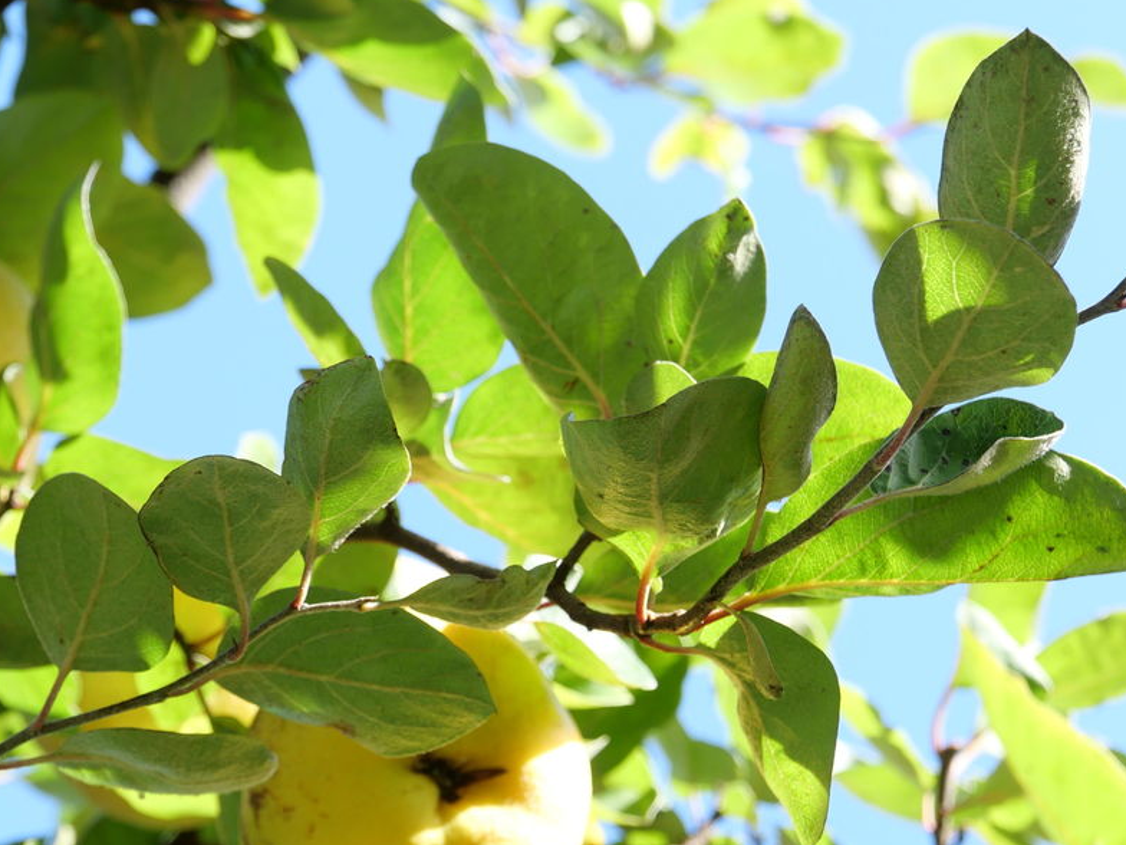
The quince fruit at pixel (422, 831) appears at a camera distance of 63 centimeters.
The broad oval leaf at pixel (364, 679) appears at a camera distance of 56 centimeters.
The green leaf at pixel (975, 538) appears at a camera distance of 54 centimeters.
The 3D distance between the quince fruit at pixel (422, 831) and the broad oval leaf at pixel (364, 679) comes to 8 centimeters.
